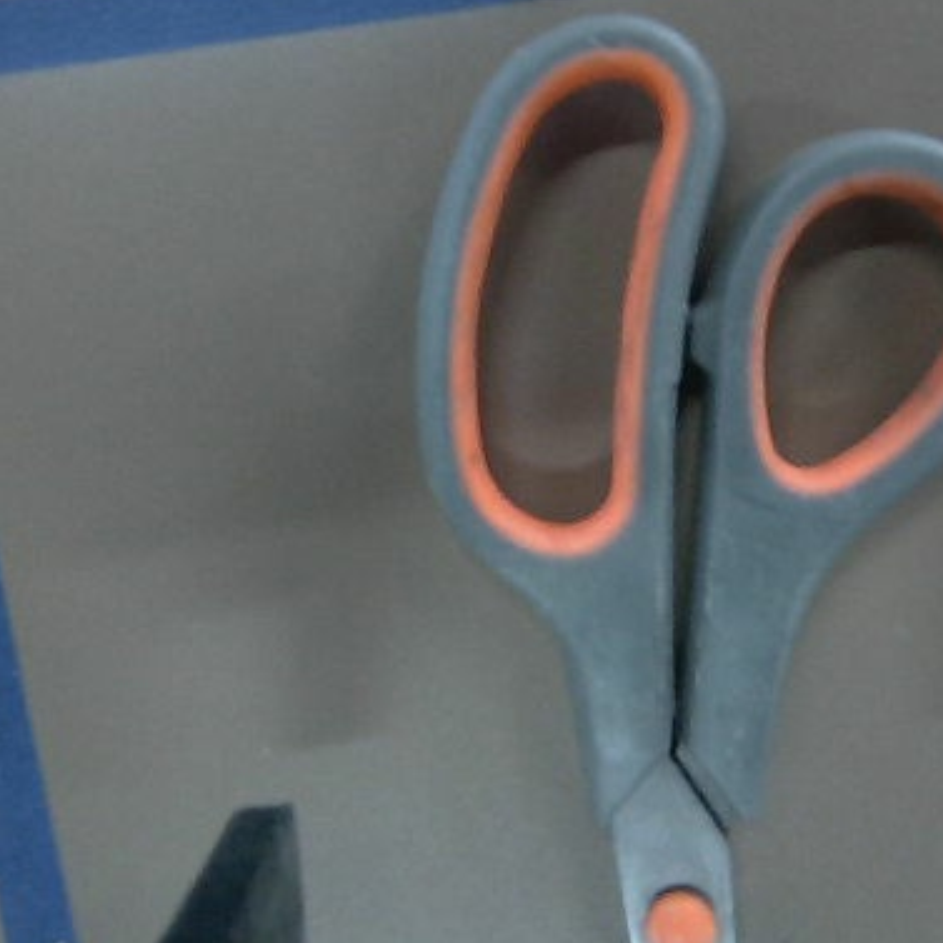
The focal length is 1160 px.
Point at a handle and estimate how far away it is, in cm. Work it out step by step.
Position in the image: (594, 571)
Opposite edges: (419, 399), (673, 421)
Span in the image = sqrt((673 - 419)**2 + (421 - 399)**2) = 255 px
Real span ~ 3.4 cm
Depth = focal length * real span / span in the image = 1160 * 3.4 / 255 = 15.5 cm
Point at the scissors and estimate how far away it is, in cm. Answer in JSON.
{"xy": [671, 744], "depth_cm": 15.9}
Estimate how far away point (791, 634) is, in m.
0.154
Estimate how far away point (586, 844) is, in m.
0.166
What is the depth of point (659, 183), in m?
0.151
